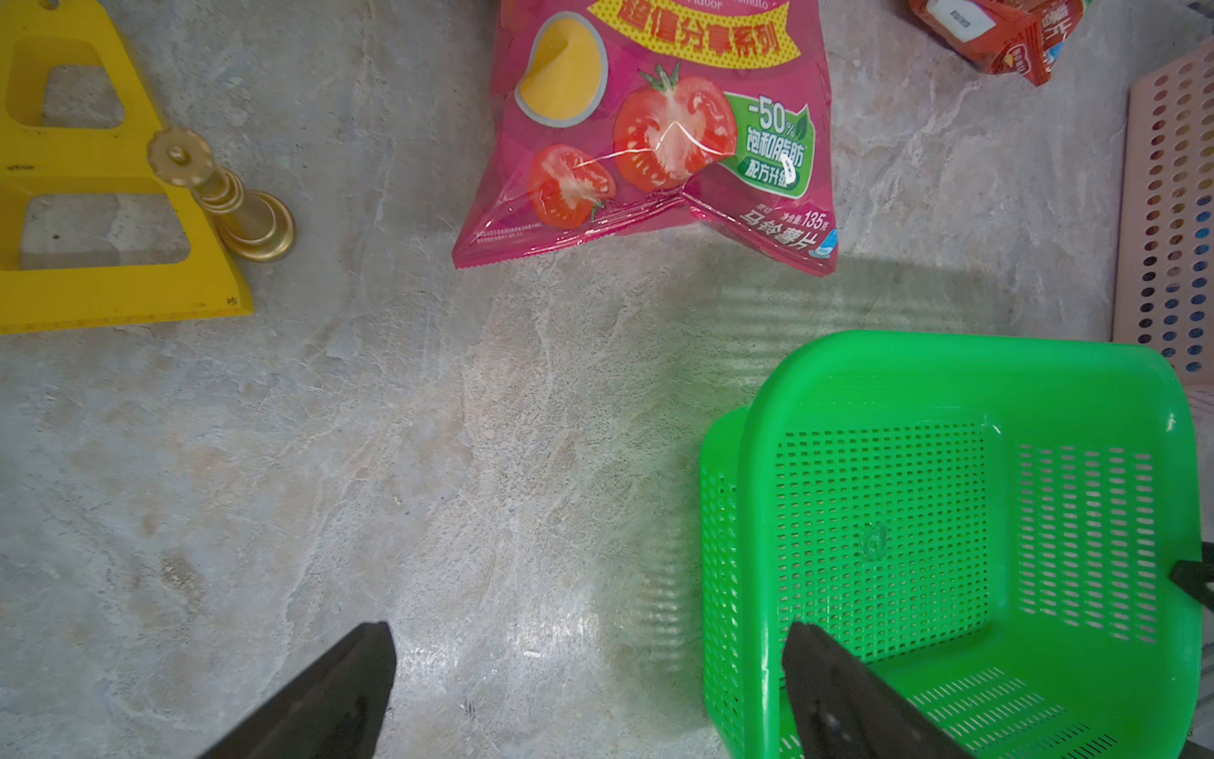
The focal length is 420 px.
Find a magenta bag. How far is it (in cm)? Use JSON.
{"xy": [664, 104], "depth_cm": 17.3}
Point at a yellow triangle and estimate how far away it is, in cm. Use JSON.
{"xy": [204, 296], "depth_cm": 18.6}
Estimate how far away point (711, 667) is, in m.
0.250
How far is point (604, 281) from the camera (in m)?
0.259
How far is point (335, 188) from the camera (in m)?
0.215
